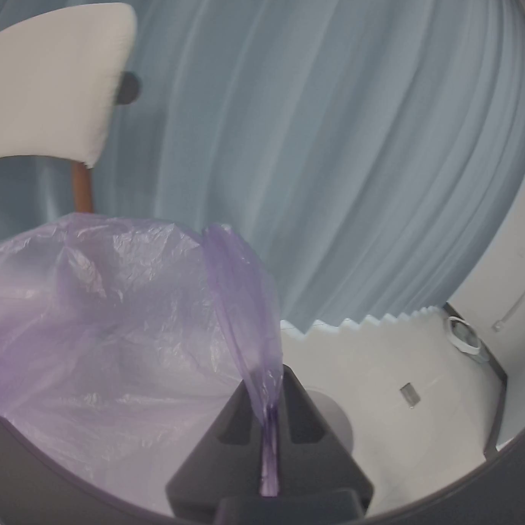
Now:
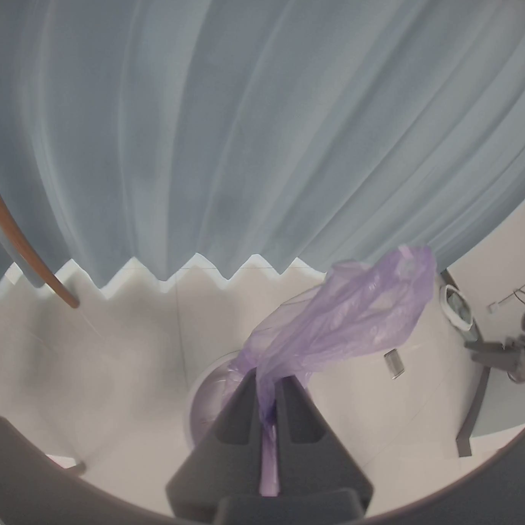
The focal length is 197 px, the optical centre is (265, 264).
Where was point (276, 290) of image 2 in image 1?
[302, 345]
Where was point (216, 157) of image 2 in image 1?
[260, 253]
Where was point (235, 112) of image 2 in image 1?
[275, 225]
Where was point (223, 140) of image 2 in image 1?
[265, 243]
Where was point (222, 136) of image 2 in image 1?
[265, 241]
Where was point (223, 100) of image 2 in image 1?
[269, 219]
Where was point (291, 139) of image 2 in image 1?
[314, 244]
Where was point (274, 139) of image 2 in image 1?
[303, 244]
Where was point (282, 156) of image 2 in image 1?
[308, 254]
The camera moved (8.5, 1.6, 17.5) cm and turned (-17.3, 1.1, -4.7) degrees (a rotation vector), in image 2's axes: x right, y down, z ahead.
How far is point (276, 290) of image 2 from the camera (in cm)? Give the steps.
In image 1: (302, 345)
Lens distortion: small
Without the rotation = (302, 345) rotated by (17.3, -1.1, 4.7) degrees = (292, 284)
Parallax in x = 292 - 276 = 16 px
Pixels from centre = 292 - 265 = 27 px
Depth = (focal length × move right - pixels from centre × move ahead) / parallax = (197 × 8.5 - 27 × 17.5) / 16 = (1674.5 - 472.5) / 16 = 1202 / 16 = 75.1 cm
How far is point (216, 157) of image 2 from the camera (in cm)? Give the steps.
In image 1: (260, 253)
Lens distortion: too large to triangulate
Depth ≈ 36.3 cm
